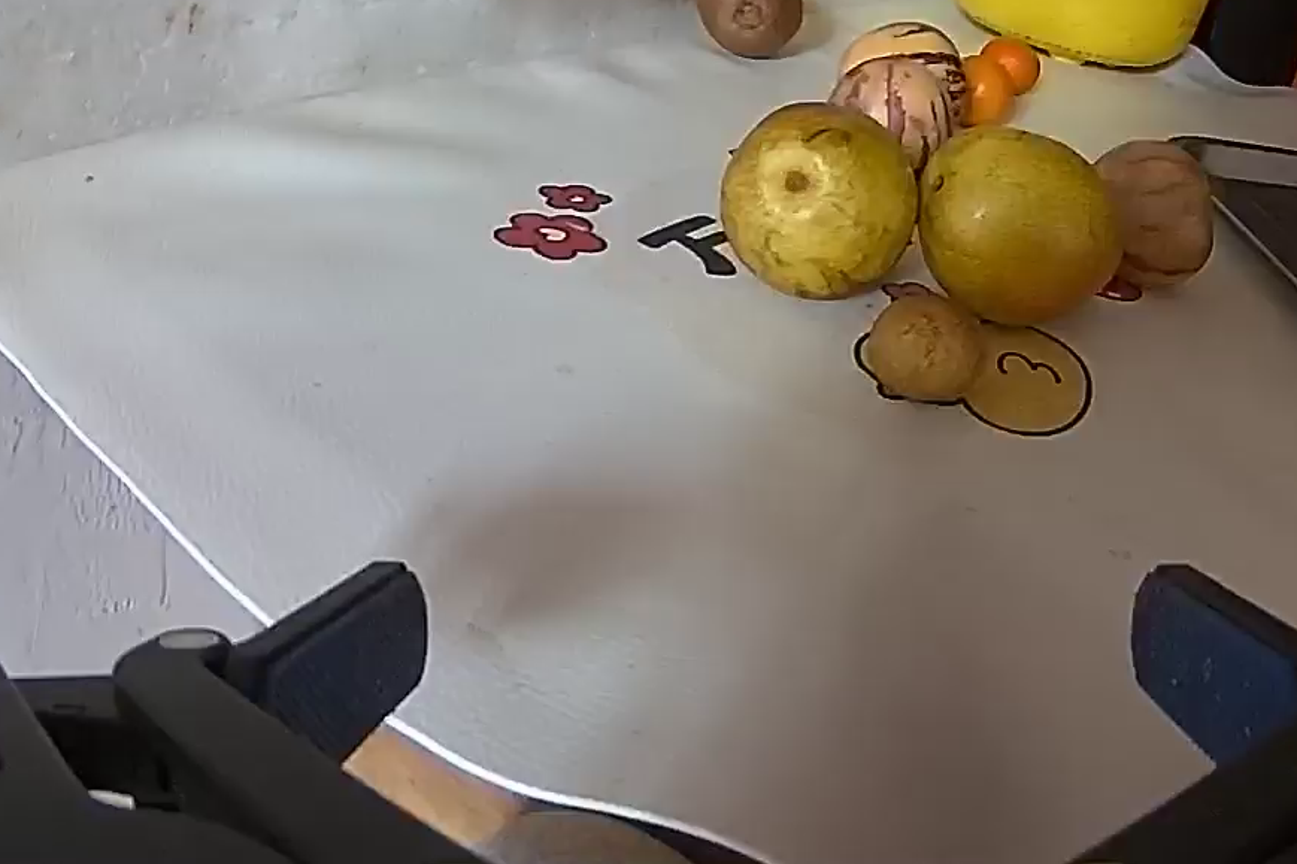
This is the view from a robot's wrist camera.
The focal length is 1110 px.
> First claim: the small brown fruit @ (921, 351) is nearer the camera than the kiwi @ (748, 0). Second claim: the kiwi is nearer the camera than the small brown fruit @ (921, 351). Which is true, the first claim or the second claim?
The first claim
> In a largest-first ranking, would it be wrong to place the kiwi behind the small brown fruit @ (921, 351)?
Yes
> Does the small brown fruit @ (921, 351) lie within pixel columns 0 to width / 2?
No
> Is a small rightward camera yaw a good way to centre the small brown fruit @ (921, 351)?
Yes
